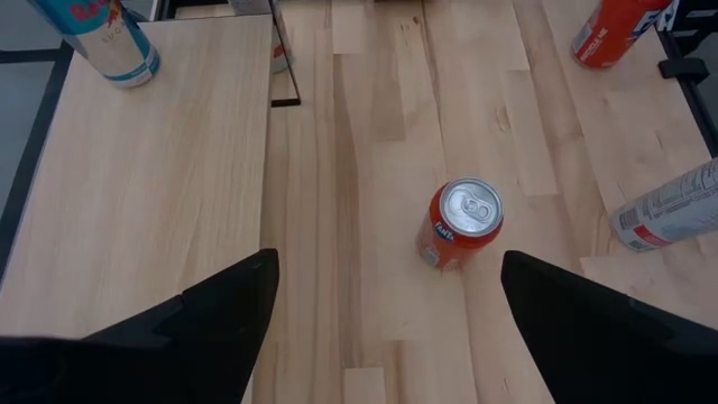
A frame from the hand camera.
The approach depth from the fingertips to the red can at 465,217 is about 19.3 cm.
The off-center distance of the red can at 465,217 from the gripper centerline is 7.8 cm to the right.
